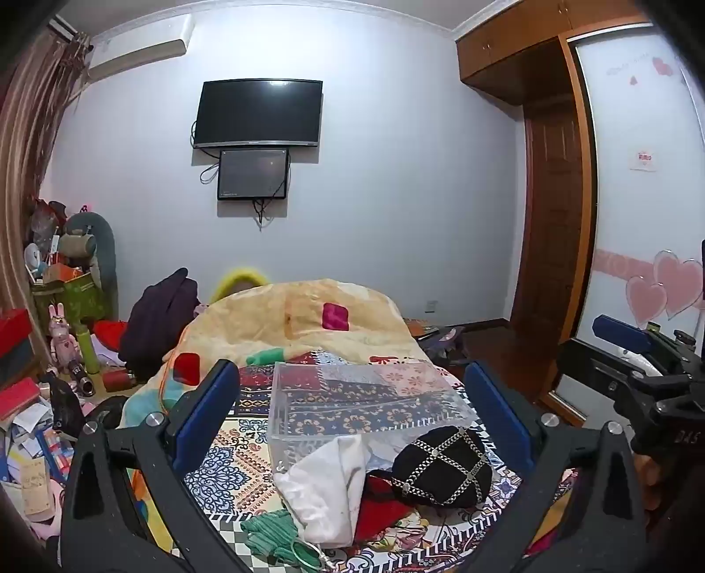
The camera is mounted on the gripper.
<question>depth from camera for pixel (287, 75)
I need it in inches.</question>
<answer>The camera is 49.7 inches from pixel (287, 75).</answer>
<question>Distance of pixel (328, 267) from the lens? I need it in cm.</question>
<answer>The camera is 165.9 centimeters from pixel (328, 267).</answer>
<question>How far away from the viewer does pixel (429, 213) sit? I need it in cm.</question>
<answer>That's 175.6 centimeters.</answer>
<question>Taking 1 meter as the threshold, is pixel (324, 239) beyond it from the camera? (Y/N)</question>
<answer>Y</answer>
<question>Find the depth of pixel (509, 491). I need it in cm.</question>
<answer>Its depth is about 22.6 centimeters.</answer>
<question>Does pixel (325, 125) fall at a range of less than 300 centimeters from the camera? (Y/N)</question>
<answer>Y</answer>
